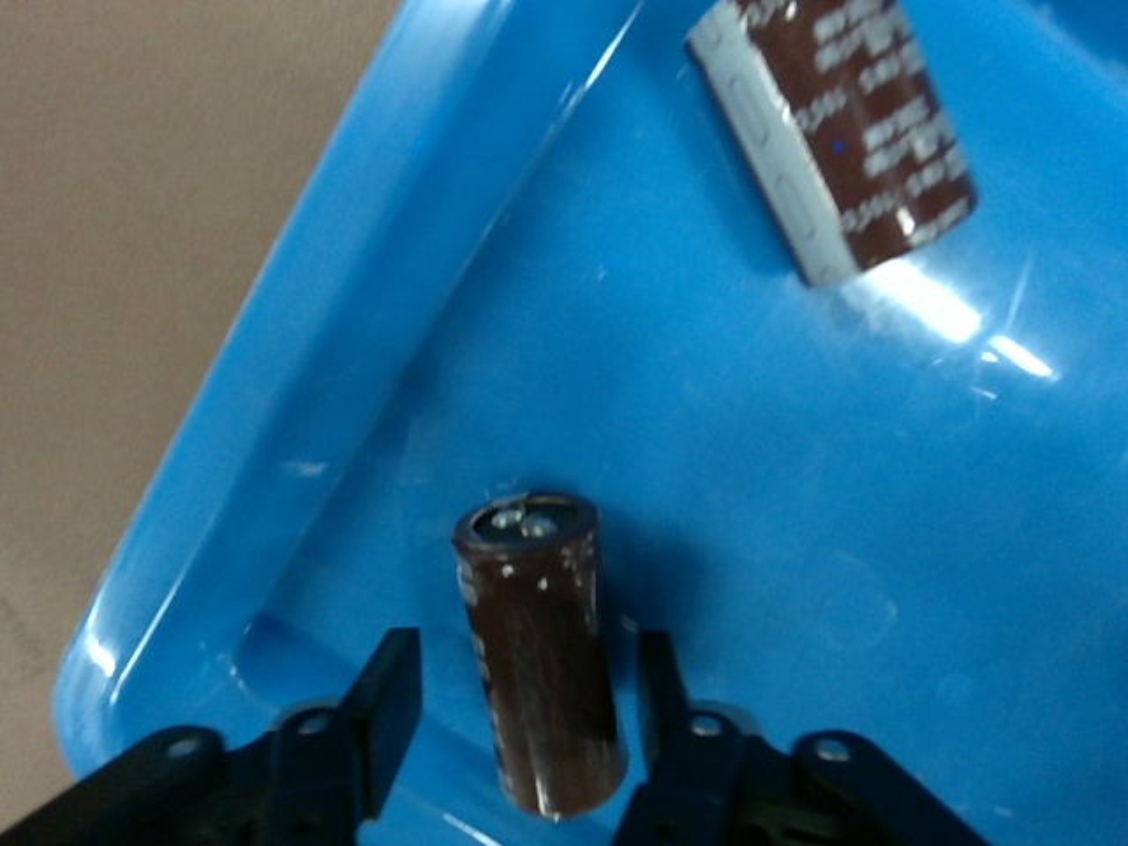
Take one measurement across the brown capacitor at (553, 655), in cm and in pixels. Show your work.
Real size ≈ 2.5 cm
Endpoints: (477, 664), (605, 649)
Size in pixels = √((605 − 477)² + (664 − 649)²) = 129 px
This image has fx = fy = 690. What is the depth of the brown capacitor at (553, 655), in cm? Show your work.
Depth = focal length × real size ÷ size in pixels = 690 × 2.5 ÷ 129 = 13.4 cm
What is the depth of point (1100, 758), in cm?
15.4
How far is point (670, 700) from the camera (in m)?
0.126
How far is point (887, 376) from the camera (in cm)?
13.4
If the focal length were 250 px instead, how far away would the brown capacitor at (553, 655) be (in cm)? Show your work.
Depth = focal length × real size ÷ size in pixels = 250 × 2.5 ÷ 129 = 4.8 cm
